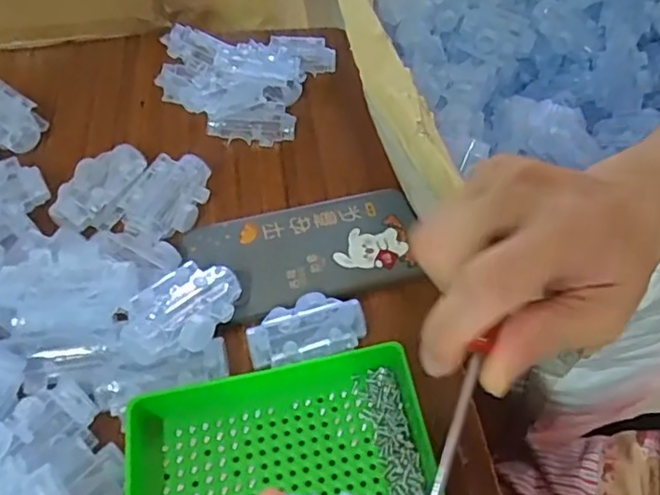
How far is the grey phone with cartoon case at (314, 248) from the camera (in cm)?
42.1
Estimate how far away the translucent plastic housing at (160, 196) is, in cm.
42.8
